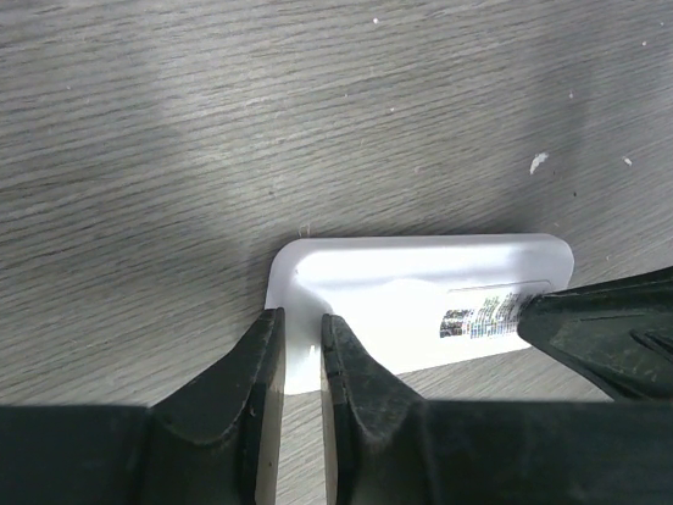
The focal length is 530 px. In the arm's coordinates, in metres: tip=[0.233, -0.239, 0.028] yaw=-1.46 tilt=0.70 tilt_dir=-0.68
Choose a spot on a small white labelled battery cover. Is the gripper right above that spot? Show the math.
Small white labelled battery cover: pixel (428, 293)
Spot straight below the gripper: (294, 319)
Offset right in the image ~ 0.046 m
Offset up in the image ~ -0.001 m
Image right, in the arm's axes = (cos(yaw), sin(yaw)) = (cos(-1.46), sin(-1.46)) = (0.111, -0.994)
Image up, in the arm's axes = (-sin(yaw), cos(yaw)) = (0.994, 0.111)
Move = offset right * image right + offset up * image up = 0.046 * (0.111, -0.994) + (-0.001) * (0.994, 0.111) = (0.004, -0.046) m
Goal = tip + move = (0.233, -0.239) + (0.004, -0.046) = (0.237, -0.285) m
Distance to move = sqrt(0.004**2 + (-0.046)**2) = 0.046 m
Lined up (within 0.02 m)? 0.046 >= 0.02, so no
